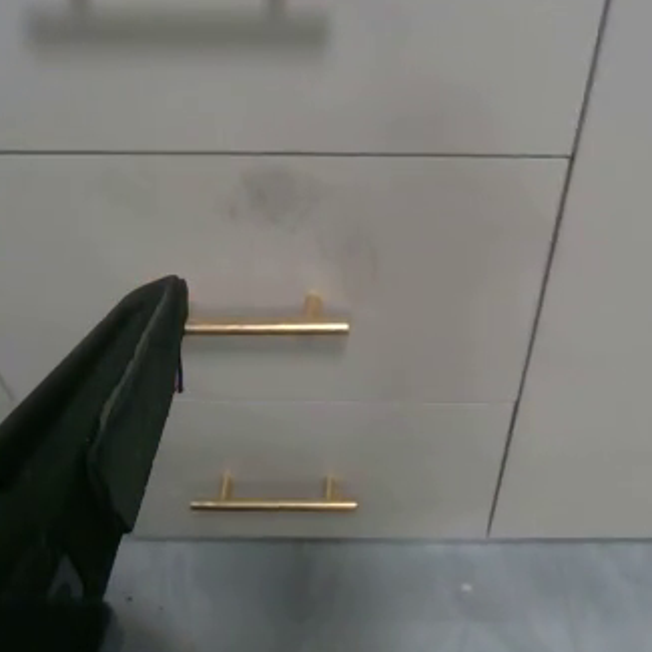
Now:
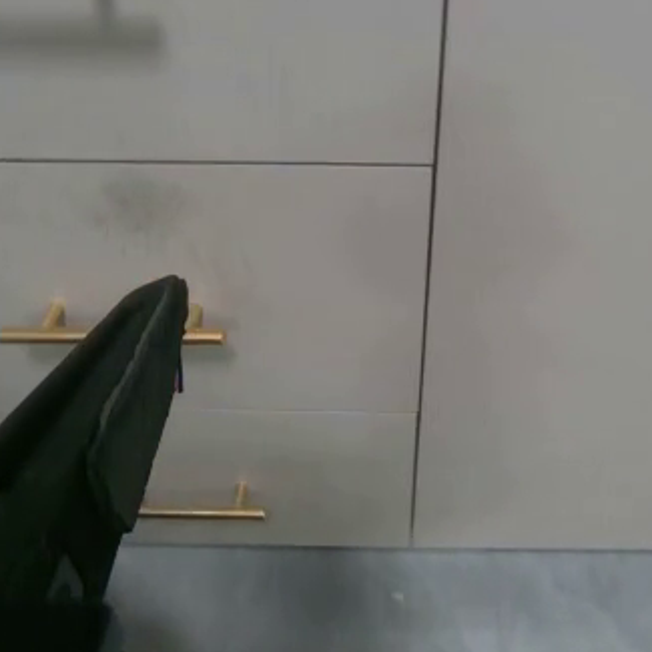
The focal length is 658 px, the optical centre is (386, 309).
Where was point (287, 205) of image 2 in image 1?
[420, 198]
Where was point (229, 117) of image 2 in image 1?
[379, 111]
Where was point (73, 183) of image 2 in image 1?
[213, 176]
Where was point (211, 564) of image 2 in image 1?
[280, 557]
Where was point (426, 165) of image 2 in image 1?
[564, 157]
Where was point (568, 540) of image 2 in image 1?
[634, 531]
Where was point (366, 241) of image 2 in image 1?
[491, 234]
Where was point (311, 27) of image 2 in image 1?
[476, 22]
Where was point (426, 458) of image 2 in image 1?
[510, 450]
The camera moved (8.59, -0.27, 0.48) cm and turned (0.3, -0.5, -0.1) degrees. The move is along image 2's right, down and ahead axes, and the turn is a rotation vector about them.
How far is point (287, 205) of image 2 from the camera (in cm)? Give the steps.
In image 1: (420, 198)
Lens distortion: small
With the camera's turn undone = (420, 198) rotated by (-0.3, 0.5, 0.1) degrees = (426, 202)
Parallax in x = 426 − 287 = 139 px
Pixels from centre = 426 − 386 = 40 px
Depth = (focal length × move right − pixels from centre × move ahead) / parallax = (658 × 8.59 − 40 × 0.48) / 139 = (5652.22 − 19.2) / 139 = 5633.02 / 139 = 40.5 cm
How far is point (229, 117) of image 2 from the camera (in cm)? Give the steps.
In image 1: (379, 111)
Lens distortion: small
With the camera's turn undone = (379, 111) rotated by (-0.3, 0.5, 0.1) degrees = (385, 115)
Parallax in x = 385 − 229 = 156 px
Pixels from centre = 385 − 386 = -1 px
Depth = (focal length × move right − pixels from centre × move ahead) / parallax = (658 × 8.59 − (-1) × 0.48) / 156 = (5652.22 − (-0.48)) / 156 = 5652.7 / 156 = 36.2 cm
